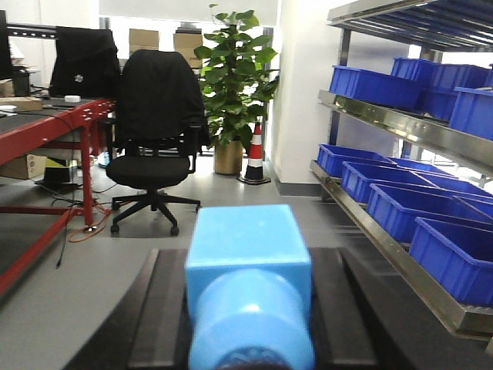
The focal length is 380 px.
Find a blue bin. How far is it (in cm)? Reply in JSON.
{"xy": [454, 252], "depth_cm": 129.7}
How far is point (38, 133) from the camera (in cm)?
168.4
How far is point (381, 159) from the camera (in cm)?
284.1
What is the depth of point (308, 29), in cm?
282.1
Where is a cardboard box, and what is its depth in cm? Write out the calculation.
Position in the image: (141, 38)
Opposite edges: (129, 41), (158, 41)
Size in the image = 158 - 129 = 29 px
Real size ≈ 24.7 cm
Depth = focal length · real size / size in the image = 380 · 24.7 / 29 = 323.7 cm
